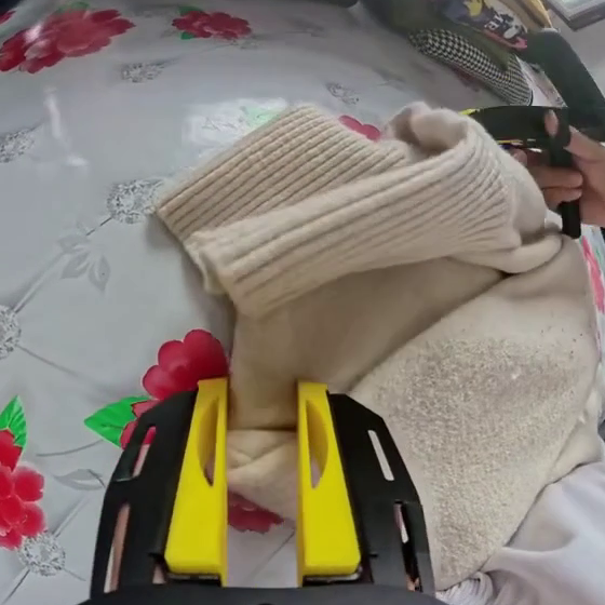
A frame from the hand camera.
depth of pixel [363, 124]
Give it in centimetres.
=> approximately 35.3 centimetres
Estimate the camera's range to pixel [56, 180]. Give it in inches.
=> approximately 8.0 inches
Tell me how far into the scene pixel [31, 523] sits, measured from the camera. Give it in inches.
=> approximately 5.0 inches
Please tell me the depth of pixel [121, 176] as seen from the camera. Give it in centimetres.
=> approximately 22.7 centimetres
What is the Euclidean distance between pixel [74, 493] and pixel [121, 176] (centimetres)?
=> approximately 25.8 centimetres
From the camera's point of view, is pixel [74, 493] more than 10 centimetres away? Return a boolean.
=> true
